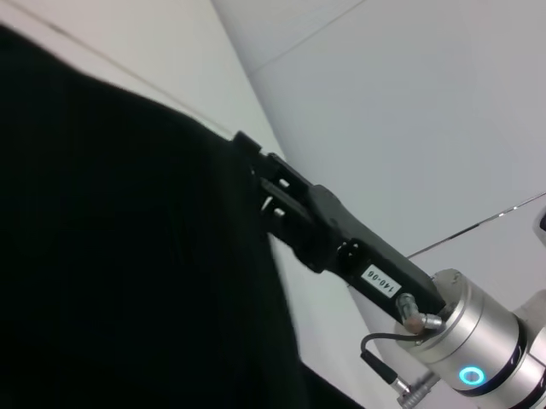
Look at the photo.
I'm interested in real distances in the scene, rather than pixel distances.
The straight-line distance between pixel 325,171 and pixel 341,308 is 20.5 cm.
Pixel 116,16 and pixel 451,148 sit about 43.5 cm from each other.
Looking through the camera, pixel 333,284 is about 63.5 cm away.
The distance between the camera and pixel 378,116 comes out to 70.4 cm.
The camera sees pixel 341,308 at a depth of 61.4 cm.
